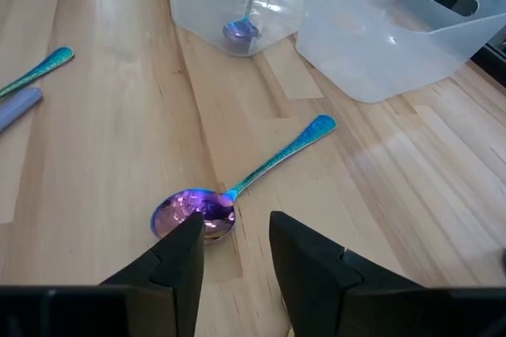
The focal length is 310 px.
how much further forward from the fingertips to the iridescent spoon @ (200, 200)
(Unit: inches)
Estimated 3.1 in.
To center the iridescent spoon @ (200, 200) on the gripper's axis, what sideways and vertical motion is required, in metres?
Shift 0.018 m to the left and 0.031 m down.
